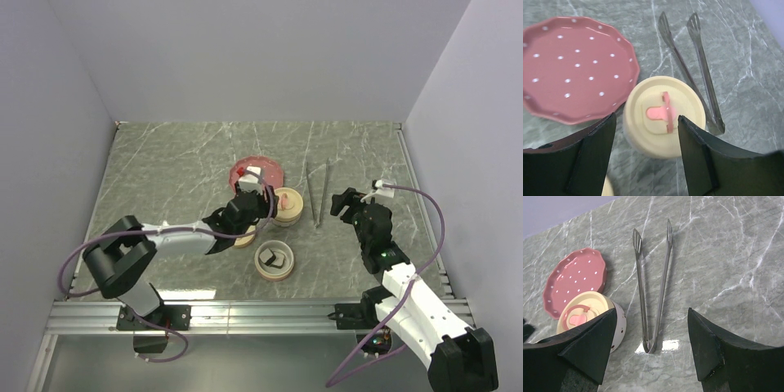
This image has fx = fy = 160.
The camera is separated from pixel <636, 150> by 24.2 cm.
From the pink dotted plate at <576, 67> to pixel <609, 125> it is 17.8 cm.
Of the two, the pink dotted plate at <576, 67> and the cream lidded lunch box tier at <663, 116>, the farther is the pink dotted plate.
